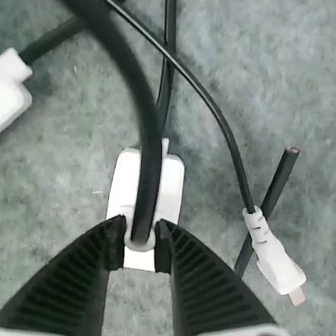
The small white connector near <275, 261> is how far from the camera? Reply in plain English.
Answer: Close to 5.5 inches.
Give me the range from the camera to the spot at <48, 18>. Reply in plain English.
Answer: Roughly 5.0 inches.
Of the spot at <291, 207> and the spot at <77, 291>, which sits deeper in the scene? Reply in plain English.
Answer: Probably the spot at <291, 207>.
